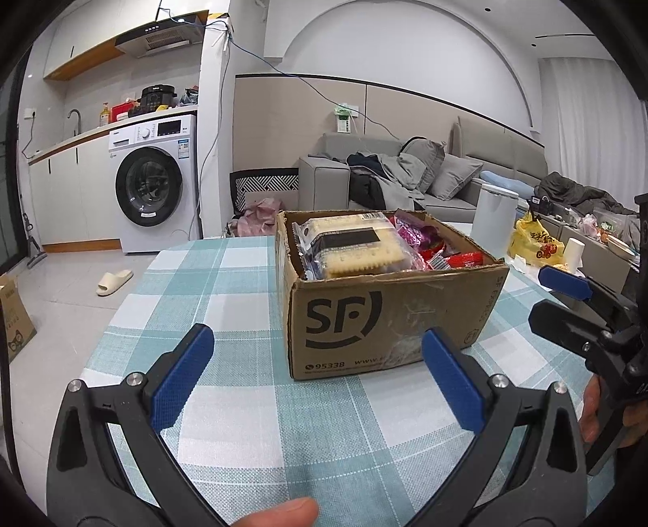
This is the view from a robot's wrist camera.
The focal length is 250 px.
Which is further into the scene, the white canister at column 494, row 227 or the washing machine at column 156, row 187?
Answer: The more distant is the washing machine.
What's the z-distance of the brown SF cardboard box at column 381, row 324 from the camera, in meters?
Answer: 0.186 meters.
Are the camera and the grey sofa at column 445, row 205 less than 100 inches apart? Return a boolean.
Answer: True
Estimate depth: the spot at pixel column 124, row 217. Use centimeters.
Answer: 130.0 centimeters.
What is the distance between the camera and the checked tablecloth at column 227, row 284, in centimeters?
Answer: Roughly 35.3 centimeters from the viewpoint.
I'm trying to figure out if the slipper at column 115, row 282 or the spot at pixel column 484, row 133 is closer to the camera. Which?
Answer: The slipper at column 115, row 282 is closer to the camera.
